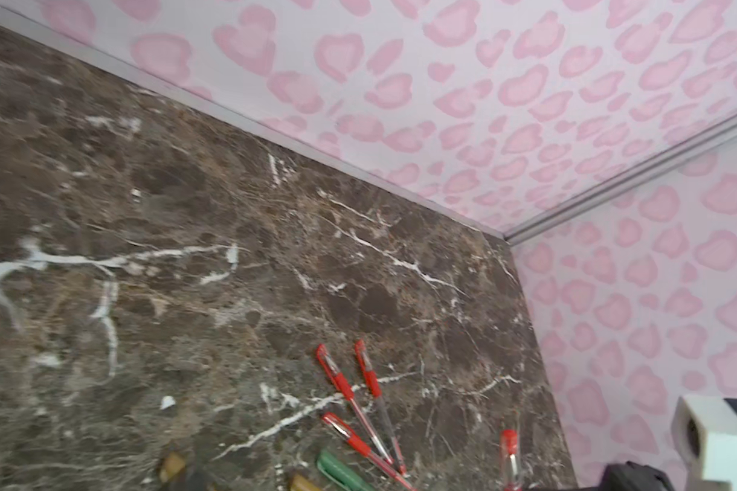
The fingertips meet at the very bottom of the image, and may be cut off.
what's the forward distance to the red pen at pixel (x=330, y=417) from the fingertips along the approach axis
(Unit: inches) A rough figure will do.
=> 9
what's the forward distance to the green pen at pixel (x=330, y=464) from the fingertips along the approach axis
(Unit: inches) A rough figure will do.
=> 8
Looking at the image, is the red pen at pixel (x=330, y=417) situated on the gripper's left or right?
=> left
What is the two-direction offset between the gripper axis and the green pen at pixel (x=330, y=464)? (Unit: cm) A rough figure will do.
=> 7 left, 26 down
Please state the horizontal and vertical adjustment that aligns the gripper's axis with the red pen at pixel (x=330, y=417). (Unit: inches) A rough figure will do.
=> 3 left, 9 down
